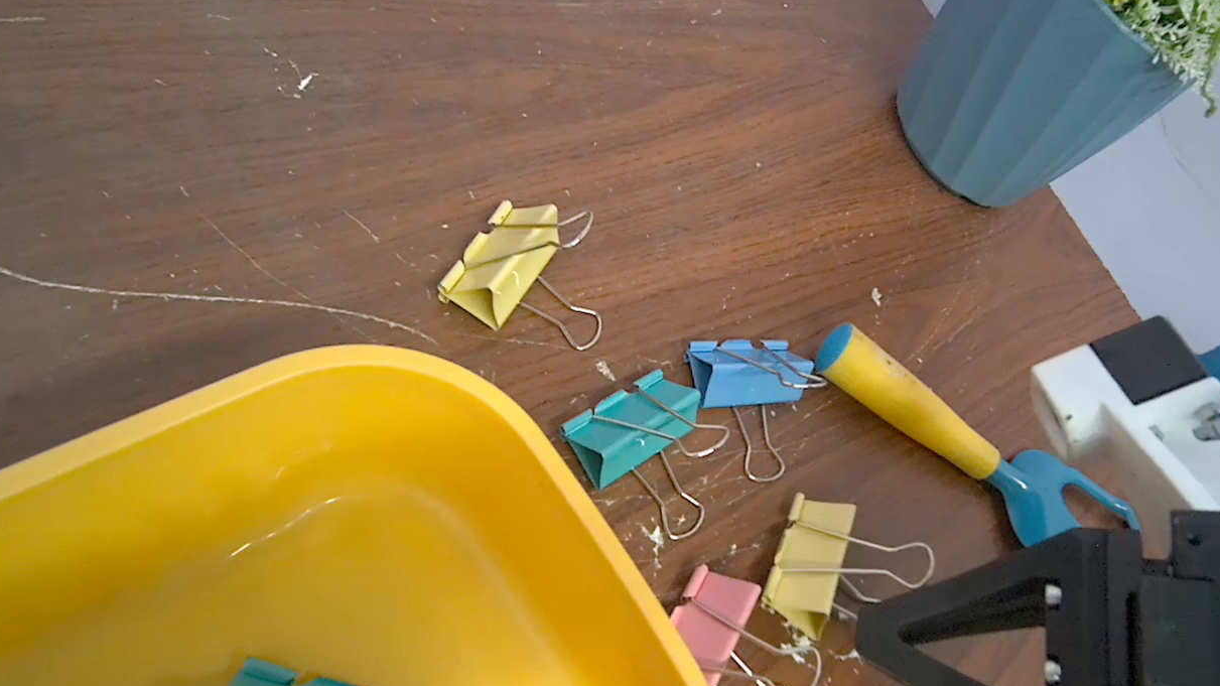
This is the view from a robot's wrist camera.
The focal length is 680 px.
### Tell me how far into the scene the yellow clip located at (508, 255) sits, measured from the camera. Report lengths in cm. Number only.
26.0

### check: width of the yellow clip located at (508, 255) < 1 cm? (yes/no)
no

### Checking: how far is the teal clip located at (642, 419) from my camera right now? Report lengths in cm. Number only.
26.2

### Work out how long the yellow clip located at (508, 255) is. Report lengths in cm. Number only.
5.3

